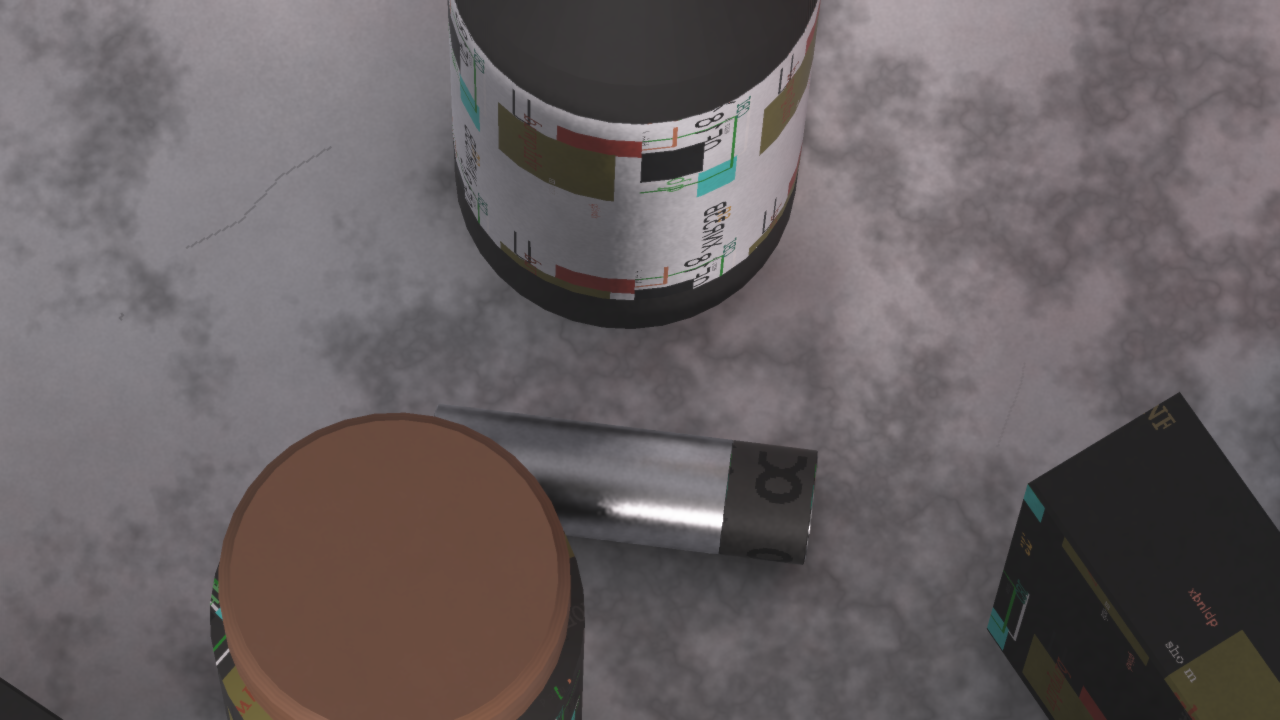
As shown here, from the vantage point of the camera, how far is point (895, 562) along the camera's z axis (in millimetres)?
905

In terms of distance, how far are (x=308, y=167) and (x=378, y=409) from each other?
0.050m

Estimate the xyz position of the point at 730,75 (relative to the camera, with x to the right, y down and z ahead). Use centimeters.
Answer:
(1.5, -4.7, 82.2)

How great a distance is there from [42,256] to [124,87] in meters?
0.037

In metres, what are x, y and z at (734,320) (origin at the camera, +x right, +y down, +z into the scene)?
(0.018, -0.007, 0.921)

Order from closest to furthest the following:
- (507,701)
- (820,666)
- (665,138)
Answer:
(507,701) → (665,138) → (820,666)

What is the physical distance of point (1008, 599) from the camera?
875 millimetres

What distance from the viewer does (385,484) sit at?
2.571 feet

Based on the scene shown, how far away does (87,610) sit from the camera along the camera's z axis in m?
0.899

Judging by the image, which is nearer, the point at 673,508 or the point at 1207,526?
the point at 1207,526

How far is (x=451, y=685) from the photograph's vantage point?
0.772 m

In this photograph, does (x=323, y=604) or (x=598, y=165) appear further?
(x=598, y=165)

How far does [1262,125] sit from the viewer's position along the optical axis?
0.937 meters

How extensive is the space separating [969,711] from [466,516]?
0.148 metres

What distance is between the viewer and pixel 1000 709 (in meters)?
0.895

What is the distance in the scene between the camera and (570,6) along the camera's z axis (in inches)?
31.84

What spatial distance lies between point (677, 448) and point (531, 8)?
0.362 ft

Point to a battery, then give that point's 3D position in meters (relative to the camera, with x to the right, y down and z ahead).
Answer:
(661, 484), at (0.004, 0.022, 0.888)
